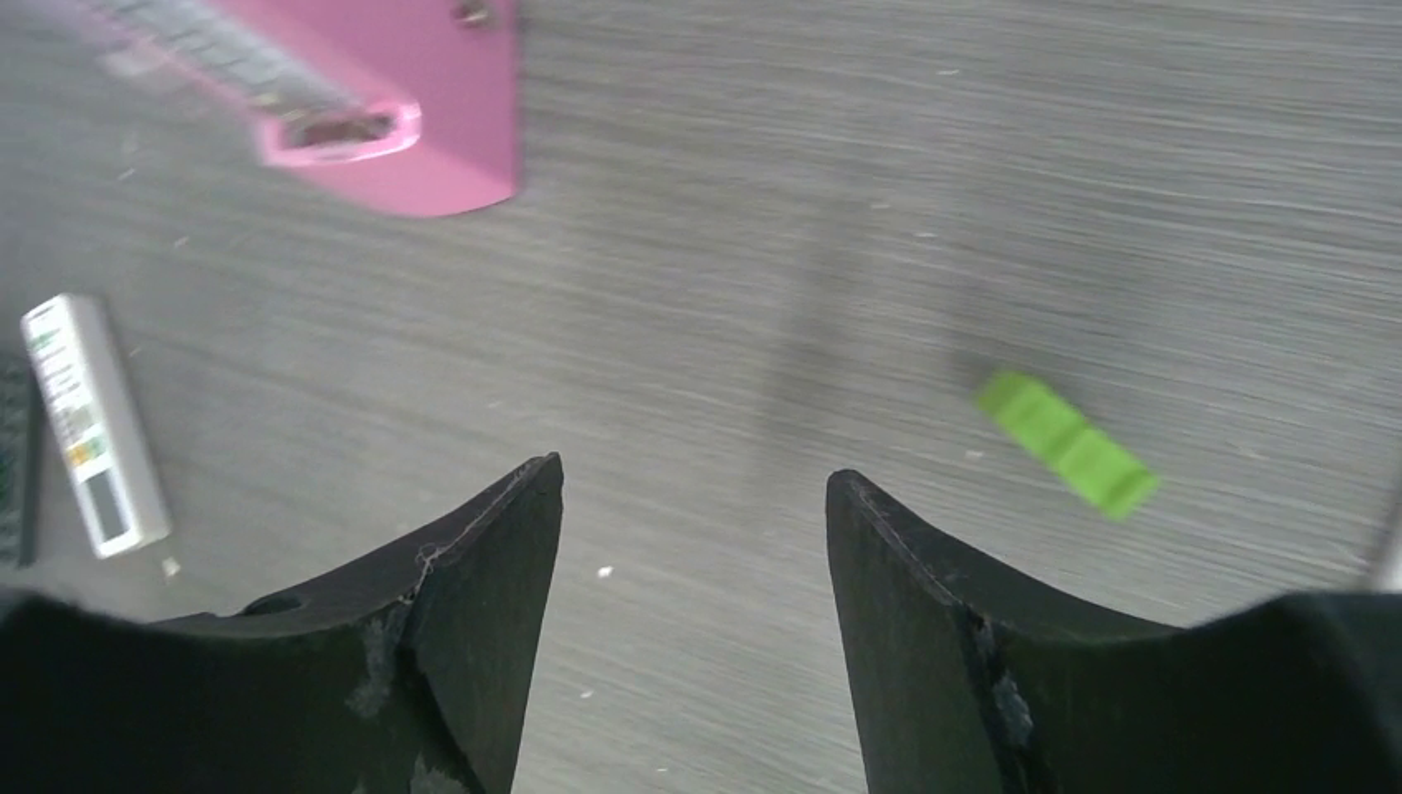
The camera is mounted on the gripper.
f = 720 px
real length of the white remote near (109, 467): 0.149 m
3D dist the remote control near (22, 409) to the white remote near (109, 467): 0.091 m
the white remote near (109, 467) measured width: 0.043 m
depth at the remote control near (22, 409): 0.429 m
